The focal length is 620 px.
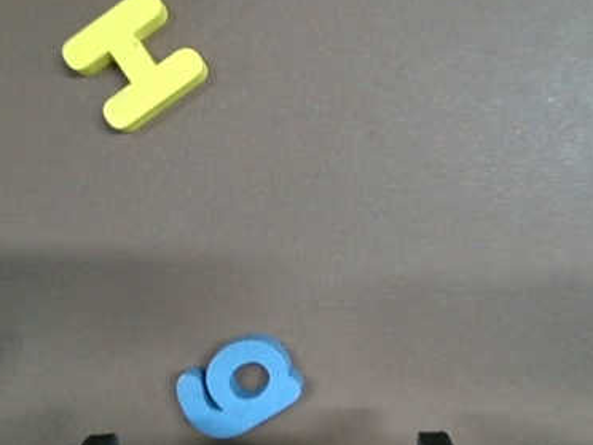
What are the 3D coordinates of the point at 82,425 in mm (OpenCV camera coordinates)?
(-64, 61, 186)

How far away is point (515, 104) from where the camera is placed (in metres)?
0.178

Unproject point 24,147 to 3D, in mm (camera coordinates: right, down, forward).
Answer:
(-81, -22, 185)

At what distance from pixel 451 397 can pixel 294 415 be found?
47 millimetres

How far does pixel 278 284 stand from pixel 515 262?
70 mm

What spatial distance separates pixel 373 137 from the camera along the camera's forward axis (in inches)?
7.10

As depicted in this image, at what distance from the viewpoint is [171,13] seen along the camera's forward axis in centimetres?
18.2

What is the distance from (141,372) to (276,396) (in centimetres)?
4.2

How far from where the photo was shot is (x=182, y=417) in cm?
18.5

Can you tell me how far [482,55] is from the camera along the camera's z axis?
17.8cm

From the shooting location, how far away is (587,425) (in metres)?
0.179

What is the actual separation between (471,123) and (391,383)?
0.080 metres

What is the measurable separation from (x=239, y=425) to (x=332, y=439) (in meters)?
0.028

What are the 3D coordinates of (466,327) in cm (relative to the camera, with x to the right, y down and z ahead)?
(5.0, 3.1, 18.0)

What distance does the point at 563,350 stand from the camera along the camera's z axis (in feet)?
0.588

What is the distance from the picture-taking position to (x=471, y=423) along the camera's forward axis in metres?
0.181

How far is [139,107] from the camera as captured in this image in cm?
17.5
